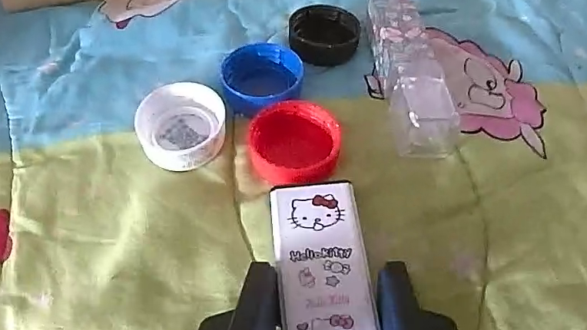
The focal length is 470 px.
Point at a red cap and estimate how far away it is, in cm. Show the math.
Pixel: (295, 142)
Endpoints: (246, 143), (341, 143)
Size in the image = 341 - 246 = 95 px
Physical size: about 3.1 cm
Distance from the camera = focal length * physical size / size in the image = 470 * 3.1 / 95 = 15.3 cm
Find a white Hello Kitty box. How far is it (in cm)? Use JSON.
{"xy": [328, 309], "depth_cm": 11.5}
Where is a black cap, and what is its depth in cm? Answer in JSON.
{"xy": [324, 33], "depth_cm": 19.6}
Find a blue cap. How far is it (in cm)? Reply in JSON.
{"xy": [263, 77], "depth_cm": 17.9}
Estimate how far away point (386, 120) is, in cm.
17.5
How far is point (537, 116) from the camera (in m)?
0.189
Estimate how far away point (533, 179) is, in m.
0.166
